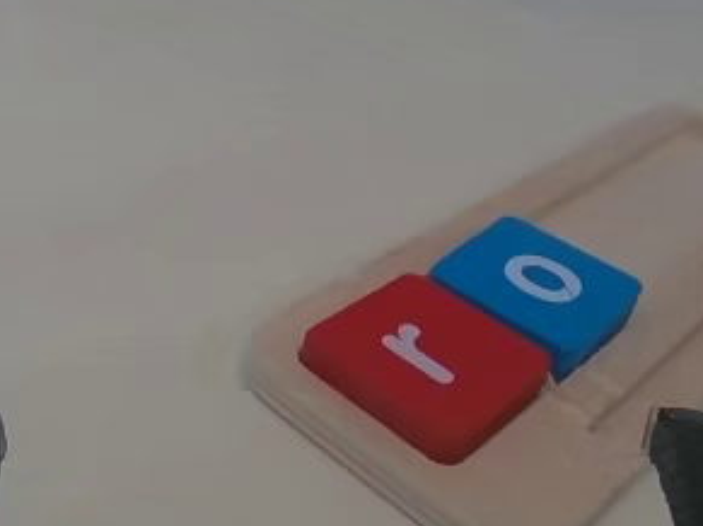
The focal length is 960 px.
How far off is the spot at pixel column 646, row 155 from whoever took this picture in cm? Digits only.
25.9
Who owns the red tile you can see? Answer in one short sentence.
I can't tell from the photo who owns the red tile.
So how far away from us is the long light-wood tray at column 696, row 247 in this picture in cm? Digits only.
22.5
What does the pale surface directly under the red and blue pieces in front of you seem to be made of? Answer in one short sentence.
It seems to be made of light-coloured wood.
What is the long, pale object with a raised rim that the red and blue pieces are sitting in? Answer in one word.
Tray
